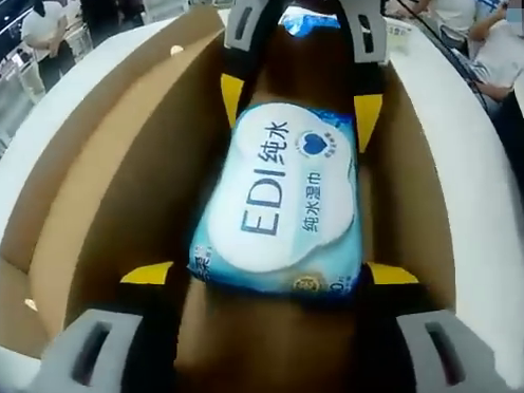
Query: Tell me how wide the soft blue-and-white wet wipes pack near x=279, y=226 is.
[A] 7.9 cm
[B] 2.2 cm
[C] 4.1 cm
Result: [A]
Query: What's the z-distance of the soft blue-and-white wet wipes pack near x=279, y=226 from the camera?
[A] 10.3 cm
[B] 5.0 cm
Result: [A]
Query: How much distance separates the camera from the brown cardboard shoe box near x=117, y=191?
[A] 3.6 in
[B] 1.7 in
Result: [A]
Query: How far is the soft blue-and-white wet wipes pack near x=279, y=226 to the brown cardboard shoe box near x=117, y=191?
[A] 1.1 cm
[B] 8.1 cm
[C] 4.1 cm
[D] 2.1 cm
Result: [B]
